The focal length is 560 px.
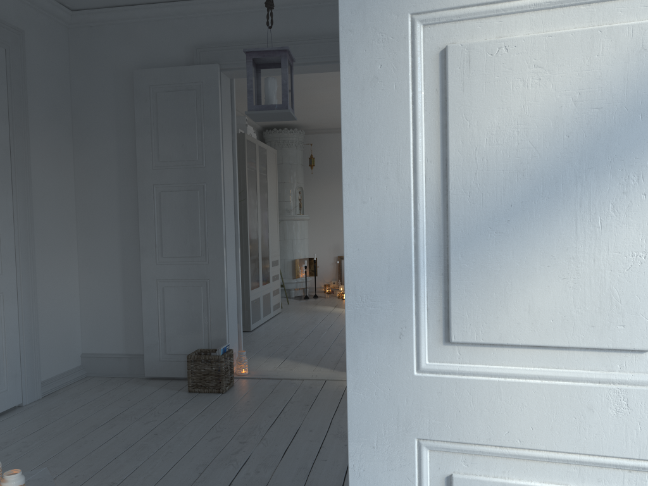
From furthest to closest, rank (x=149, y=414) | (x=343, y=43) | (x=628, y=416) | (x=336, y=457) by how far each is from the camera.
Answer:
(x=149, y=414)
(x=336, y=457)
(x=343, y=43)
(x=628, y=416)

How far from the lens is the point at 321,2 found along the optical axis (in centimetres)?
401

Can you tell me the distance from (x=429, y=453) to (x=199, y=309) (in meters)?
3.43

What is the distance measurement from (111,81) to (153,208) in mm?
1047

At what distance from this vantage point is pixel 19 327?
369 centimetres

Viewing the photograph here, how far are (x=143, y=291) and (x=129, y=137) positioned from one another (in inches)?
46.8

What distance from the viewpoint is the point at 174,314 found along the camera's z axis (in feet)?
13.9

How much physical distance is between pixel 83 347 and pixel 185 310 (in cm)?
96

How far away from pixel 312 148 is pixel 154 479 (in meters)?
7.74

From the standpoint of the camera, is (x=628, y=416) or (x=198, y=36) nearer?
(x=628, y=416)

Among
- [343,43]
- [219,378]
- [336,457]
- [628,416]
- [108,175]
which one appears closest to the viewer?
[628,416]

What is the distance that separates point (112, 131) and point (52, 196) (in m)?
0.67

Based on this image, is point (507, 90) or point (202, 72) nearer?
point (507, 90)

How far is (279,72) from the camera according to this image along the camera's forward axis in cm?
277

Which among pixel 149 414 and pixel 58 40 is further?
pixel 58 40

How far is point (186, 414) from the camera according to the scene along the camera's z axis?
3462mm

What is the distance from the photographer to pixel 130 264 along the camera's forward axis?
14.3ft

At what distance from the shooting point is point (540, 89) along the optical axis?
0.88 metres

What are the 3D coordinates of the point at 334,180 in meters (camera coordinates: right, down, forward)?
(0.18, -1.27, 9.70)

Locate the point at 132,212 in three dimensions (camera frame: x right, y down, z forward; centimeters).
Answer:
(-148, -31, 435)

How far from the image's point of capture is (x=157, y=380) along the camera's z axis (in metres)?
4.27

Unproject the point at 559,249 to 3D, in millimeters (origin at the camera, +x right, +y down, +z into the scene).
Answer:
(369, -6, 880)

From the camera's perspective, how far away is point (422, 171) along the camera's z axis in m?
0.94
